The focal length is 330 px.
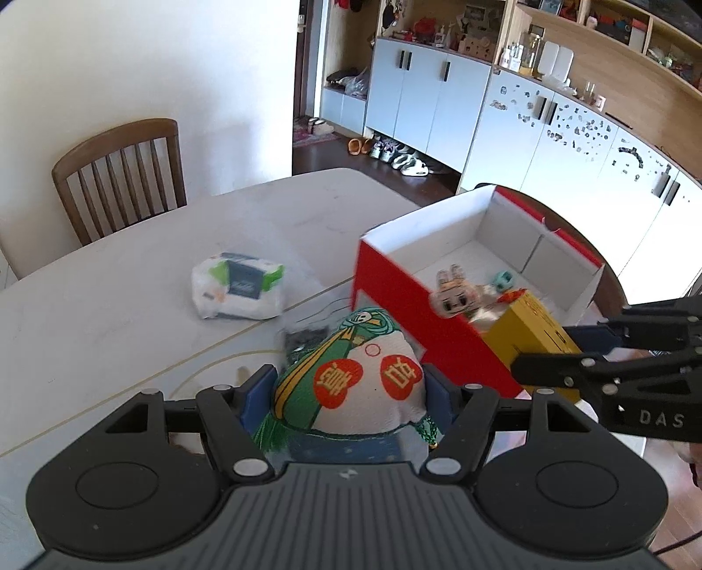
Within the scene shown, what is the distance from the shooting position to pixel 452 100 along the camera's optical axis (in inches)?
71.22

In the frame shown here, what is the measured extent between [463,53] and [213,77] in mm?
1727

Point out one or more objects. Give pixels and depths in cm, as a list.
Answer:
- white table (109,307): 35.1 cm
- white plastic packet (239,291): 36.0 cm
- red box (395,298): 31.4 cm
- dark packet (305,340): 33.3 cm

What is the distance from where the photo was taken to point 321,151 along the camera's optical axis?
2.502 m

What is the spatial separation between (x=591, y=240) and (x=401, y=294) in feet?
6.046

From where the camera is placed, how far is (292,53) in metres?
1.024

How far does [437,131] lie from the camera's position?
79.94 inches

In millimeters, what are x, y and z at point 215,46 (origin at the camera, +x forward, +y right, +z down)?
(825, -451, -840)

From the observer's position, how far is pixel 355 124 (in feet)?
8.521

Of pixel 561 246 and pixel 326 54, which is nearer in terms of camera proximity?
pixel 561 246

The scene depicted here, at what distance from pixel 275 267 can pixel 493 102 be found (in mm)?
1922

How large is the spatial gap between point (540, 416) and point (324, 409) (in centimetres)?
8.0

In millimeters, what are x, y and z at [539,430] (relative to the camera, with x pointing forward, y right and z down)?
(65, 47, 34)

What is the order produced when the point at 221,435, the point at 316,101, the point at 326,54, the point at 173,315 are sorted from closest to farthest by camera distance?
the point at 221,435 → the point at 173,315 → the point at 326,54 → the point at 316,101

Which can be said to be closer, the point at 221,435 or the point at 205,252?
the point at 221,435

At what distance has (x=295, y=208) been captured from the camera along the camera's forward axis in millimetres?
531

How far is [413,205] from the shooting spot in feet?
1.905

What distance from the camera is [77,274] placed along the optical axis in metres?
0.379
